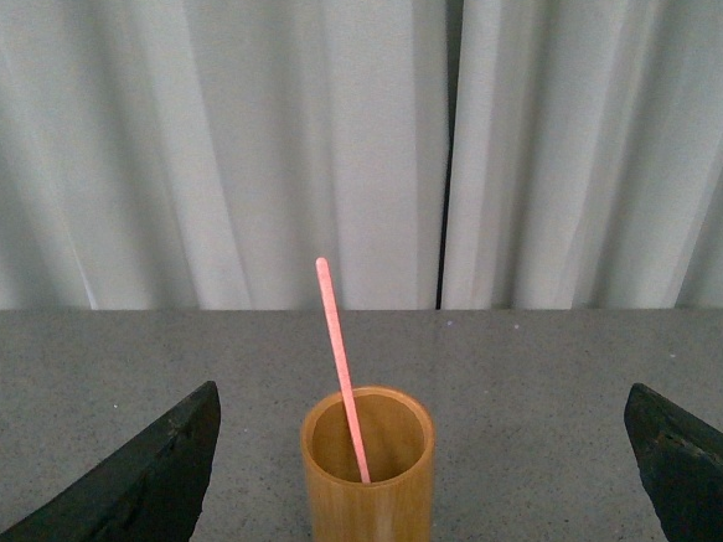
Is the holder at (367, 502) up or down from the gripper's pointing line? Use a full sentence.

In the gripper frame, the vertical direction toward the holder at (367, 502) is down.

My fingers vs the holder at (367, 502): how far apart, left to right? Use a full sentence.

The left/right gap between the gripper fingers and the holder at (367, 502) measures 1.0 centimetres left.

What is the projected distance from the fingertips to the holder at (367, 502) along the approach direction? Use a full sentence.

In the gripper's forward direction, the gap from the tips to the holder at (367, 502) measures 9.4 centimetres.

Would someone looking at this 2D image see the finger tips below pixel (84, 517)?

No.

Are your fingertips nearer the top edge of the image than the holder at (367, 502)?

Yes.

